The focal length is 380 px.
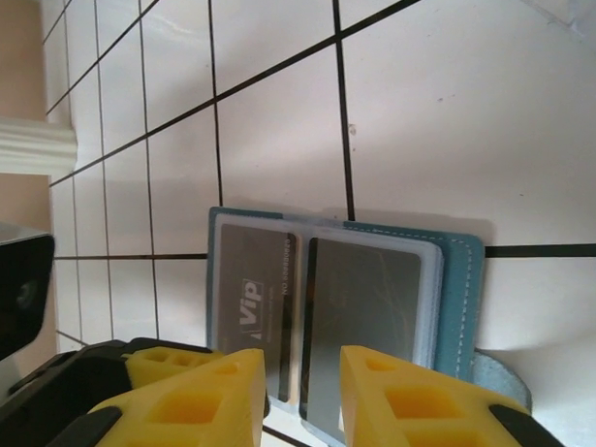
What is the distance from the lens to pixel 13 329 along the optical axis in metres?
0.127

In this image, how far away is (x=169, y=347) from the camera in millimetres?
176

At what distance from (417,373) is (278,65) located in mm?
175

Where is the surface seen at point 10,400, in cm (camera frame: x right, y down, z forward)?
(-10.0, 6.2, 13.1)

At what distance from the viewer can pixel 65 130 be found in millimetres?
436

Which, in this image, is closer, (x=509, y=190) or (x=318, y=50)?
(x=509, y=190)

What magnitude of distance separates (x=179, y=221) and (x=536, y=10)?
23.6 cm

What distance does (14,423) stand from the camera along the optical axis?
0.401ft

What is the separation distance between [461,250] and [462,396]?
78 mm

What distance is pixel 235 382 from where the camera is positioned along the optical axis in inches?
2.82

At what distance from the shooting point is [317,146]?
0.186 m

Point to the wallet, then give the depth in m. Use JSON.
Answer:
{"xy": [459, 300], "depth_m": 0.134}

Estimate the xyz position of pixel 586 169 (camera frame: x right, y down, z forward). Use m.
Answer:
(0.086, -0.016, 0.113)

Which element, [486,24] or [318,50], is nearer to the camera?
[486,24]

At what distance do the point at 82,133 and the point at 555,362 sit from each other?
0.466 m

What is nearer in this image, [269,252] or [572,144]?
[572,144]

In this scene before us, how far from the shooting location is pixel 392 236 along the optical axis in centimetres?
14.8

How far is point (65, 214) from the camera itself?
479mm
